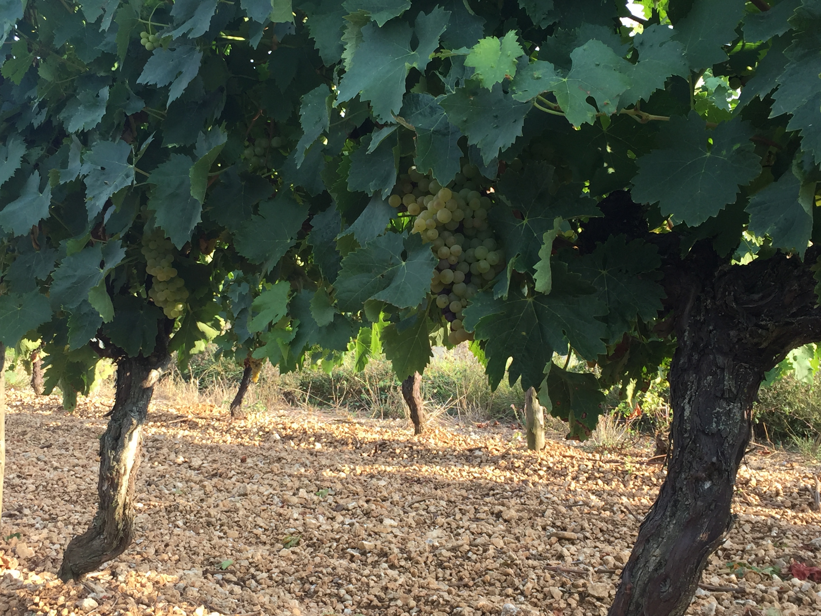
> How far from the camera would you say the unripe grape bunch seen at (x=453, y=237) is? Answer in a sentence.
The range from the camera to the unripe grape bunch seen at (x=453, y=237) is 101.6 cm.
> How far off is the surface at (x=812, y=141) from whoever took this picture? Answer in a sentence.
From the lens, the surface at (x=812, y=141) is about 82.9 cm away.
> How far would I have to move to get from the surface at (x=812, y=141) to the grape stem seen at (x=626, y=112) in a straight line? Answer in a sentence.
Measured point to point, the surface at (x=812, y=141) and the grape stem seen at (x=626, y=112) are 19.7 cm apart.
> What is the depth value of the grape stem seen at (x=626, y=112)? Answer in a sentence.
The z-distance from the camera to the grape stem seen at (x=626, y=112) is 96.0 cm.
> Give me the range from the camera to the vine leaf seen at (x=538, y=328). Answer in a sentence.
From the viewpoint of this photo, the vine leaf seen at (x=538, y=328) is 98.5 cm away.
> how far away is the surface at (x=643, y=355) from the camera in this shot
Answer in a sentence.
The camera sees the surface at (x=643, y=355) at a depth of 141.4 cm.
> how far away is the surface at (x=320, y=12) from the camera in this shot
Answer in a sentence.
The surface at (x=320, y=12) appears at a camera distance of 109.7 cm.
